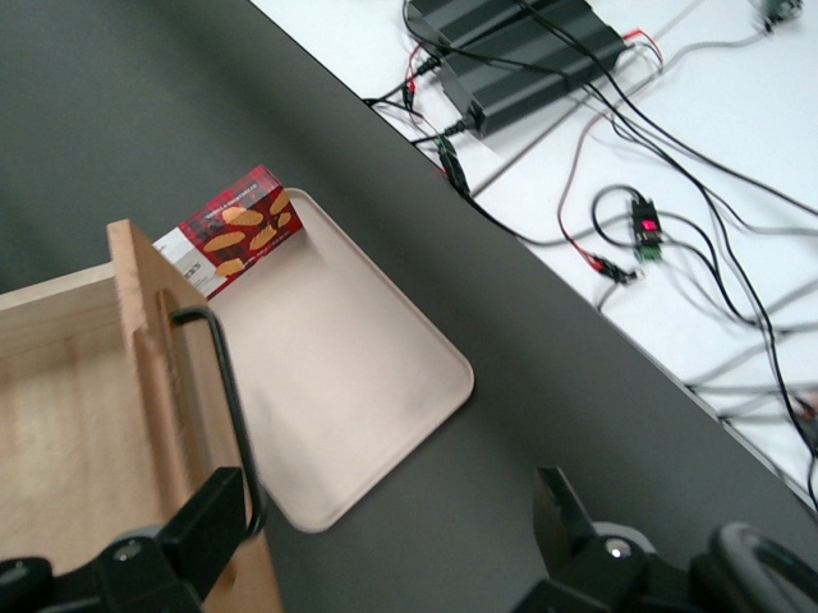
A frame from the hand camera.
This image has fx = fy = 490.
gripper-frame offset to the handle located at x=217, y=332? Tell me briefly.
Travel 0.115 m left, 0.017 m up and 0.158 m forward.
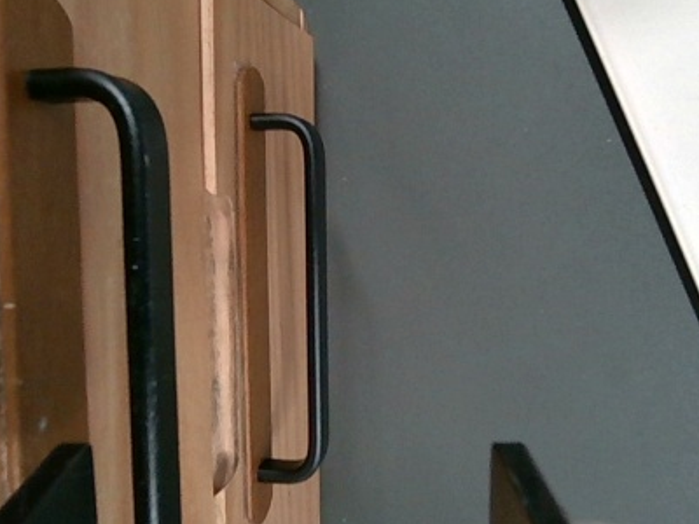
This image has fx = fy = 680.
gripper-frame offset to the handle located at x=142, y=145? Tell me briefly.
Travel 0.033 m left, 0.071 m up and 0.009 m forward.
